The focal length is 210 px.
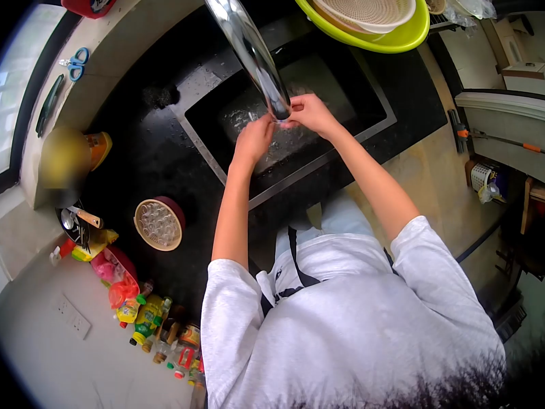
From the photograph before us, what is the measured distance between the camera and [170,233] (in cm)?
56.6

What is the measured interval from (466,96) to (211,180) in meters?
1.721

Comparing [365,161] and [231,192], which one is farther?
[231,192]

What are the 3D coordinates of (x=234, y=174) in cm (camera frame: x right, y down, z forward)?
(-7.5, -5.8, 40.3)

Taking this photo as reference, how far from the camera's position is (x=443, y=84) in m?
0.978

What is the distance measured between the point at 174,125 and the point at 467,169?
209.8cm

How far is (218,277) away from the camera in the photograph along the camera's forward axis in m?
0.323

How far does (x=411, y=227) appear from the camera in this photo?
0.284 metres

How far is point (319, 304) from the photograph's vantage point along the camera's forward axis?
1.049ft

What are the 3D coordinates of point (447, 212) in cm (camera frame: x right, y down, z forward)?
(153.9, 7.6, 137.7)

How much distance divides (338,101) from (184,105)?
475mm

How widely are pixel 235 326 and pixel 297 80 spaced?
661 millimetres

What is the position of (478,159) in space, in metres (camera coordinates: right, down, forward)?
(1.747, -0.388, 1.112)

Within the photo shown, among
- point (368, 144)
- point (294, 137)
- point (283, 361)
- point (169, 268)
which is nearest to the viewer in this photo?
point (283, 361)

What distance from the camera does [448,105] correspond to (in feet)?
3.455

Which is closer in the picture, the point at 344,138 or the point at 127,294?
the point at 344,138

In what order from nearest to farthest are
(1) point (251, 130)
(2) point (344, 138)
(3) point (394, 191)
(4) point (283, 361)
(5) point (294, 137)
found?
(4) point (283, 361)
(3) point (394, 191)
(2) point (344, 138)
(1) point (251, 130)
(5) point (294, 137)

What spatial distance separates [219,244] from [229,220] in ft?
0.153

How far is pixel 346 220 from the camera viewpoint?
2.093ft

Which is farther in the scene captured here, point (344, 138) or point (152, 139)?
point (152, 139)

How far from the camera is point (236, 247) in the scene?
36.7cm

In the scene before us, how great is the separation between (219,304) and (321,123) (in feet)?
1.207

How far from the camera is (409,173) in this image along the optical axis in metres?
1.302
